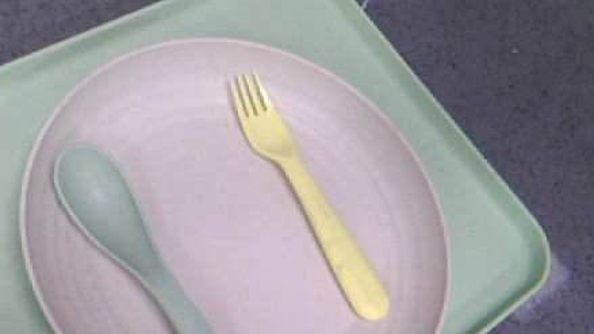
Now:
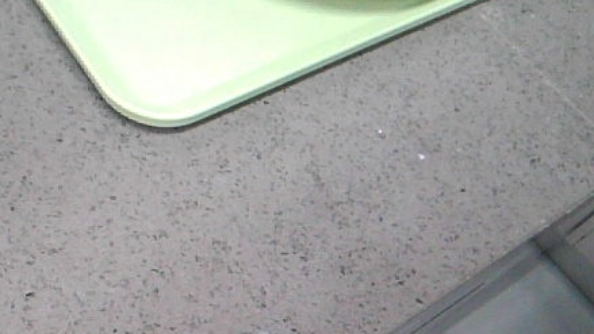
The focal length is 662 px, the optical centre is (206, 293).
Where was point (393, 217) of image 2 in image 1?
out of view
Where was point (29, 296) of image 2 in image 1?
out of view
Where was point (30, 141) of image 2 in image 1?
out of view
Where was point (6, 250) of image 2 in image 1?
out of view
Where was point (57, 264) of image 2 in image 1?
out of view
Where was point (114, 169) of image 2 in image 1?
out of view
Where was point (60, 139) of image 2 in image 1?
out of view
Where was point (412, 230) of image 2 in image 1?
out of view
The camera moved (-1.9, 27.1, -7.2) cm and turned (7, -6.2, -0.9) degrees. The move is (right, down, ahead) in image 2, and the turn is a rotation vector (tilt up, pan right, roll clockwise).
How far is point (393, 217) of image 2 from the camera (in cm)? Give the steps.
Same point in image 1: out of view, so can't triangulate
Depth ≈ 33.2 cm
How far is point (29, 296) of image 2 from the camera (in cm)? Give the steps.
Same point in image 1: out of view, so can't triangulate
Depth ≈ 28.5 cm
